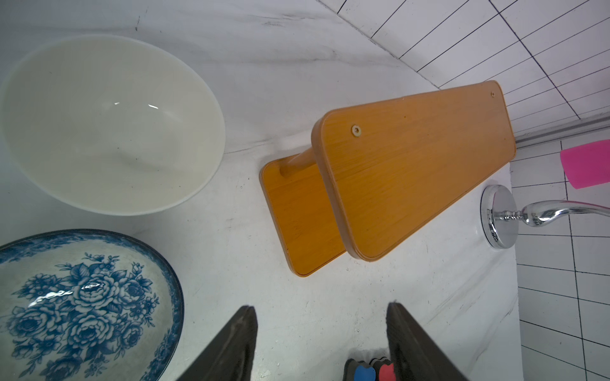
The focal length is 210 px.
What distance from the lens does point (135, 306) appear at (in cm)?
17.7

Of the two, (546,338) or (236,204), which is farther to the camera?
(546,338)

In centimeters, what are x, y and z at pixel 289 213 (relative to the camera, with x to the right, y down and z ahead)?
(-3.1, 2.4, 25.7)

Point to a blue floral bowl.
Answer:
(82, 306)

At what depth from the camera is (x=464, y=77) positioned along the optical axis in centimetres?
46.5

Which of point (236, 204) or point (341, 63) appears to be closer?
point (236, 204)

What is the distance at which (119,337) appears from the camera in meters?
0.169

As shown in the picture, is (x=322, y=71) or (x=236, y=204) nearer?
(x=236, y=204)

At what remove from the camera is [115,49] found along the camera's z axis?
15.1cm

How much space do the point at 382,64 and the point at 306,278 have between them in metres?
0.365

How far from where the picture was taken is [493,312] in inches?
18.91

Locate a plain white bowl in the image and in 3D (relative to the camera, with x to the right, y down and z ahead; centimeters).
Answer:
[109,124], at (-18.0, -5.5, 18.6)

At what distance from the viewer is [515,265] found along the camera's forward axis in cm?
56.0

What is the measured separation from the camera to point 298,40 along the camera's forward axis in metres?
0.302

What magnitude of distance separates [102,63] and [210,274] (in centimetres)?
18.2

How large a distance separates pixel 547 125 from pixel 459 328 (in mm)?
573

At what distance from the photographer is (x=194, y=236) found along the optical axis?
0.212 m

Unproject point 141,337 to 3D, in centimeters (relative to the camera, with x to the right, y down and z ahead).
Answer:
(-14.0, 11.0, 17.2)

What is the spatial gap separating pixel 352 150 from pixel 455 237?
0.410 metres
